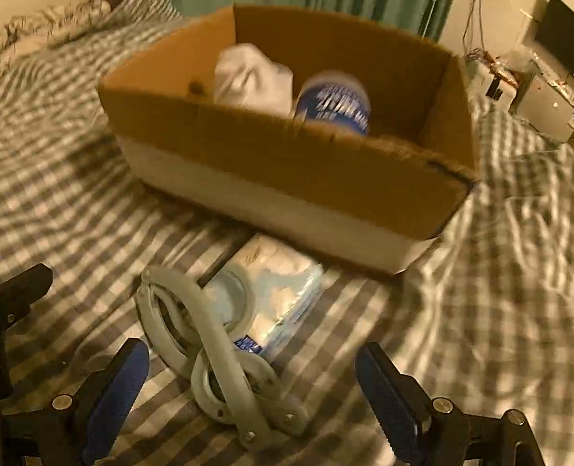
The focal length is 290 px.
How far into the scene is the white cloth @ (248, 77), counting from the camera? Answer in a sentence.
It's about 7.2 in away.
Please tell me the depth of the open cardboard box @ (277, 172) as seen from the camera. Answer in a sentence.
It's roughly 5.7 in from the lens.
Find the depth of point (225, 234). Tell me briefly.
8.0 in from the camera.
